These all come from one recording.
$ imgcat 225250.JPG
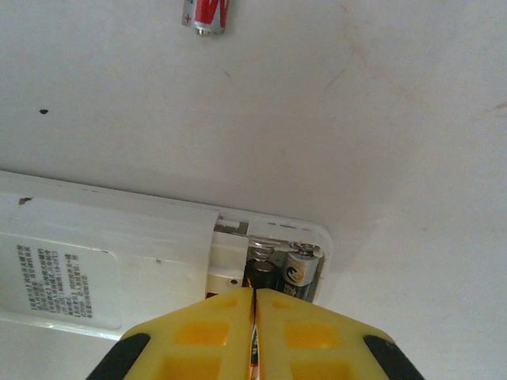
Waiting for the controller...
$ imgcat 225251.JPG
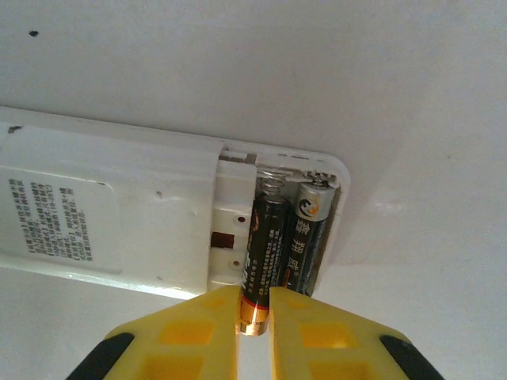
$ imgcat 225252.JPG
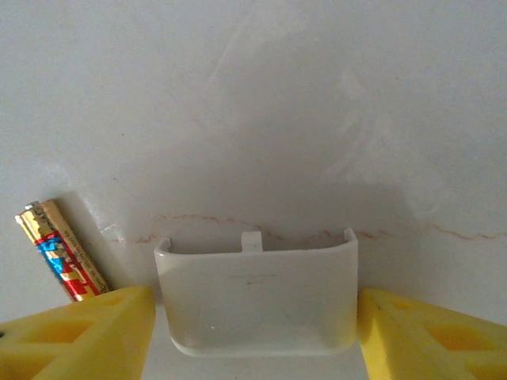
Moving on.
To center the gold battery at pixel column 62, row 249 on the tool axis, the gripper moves 55 mm left and 18 mm up.
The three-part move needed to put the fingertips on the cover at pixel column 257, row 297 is 0 mm right, 15 mm up and 13 mm back.
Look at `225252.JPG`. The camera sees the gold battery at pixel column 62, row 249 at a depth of 87 mm.
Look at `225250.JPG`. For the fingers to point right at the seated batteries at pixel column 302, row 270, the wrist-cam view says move up.
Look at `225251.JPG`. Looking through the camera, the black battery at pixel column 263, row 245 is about 86 mm away.
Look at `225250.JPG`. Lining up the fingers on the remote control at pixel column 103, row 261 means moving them 44 mm left and 14 mm up.
